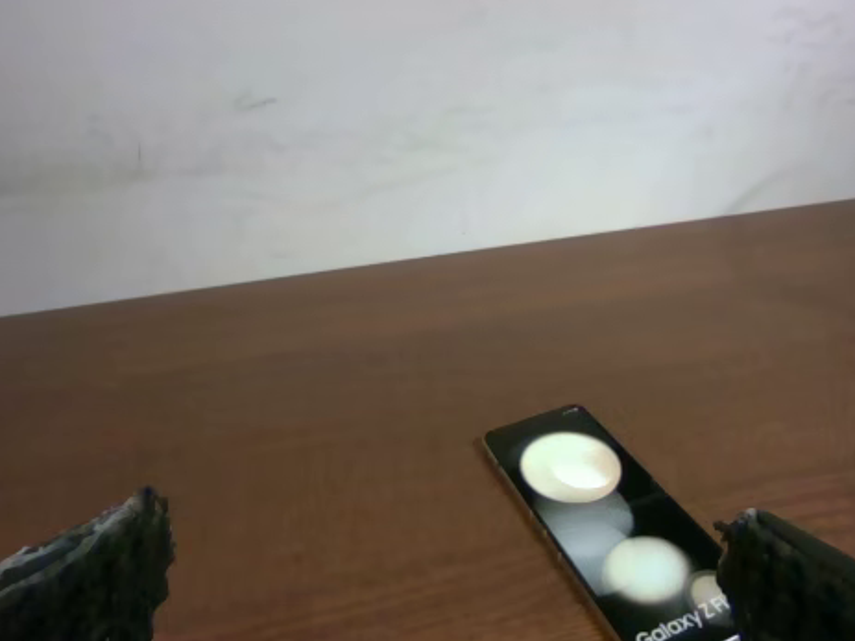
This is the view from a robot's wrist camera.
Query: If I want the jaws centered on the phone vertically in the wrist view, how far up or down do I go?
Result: 151 millimetres down
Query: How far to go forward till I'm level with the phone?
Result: 138 millimetres
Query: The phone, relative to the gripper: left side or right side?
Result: right
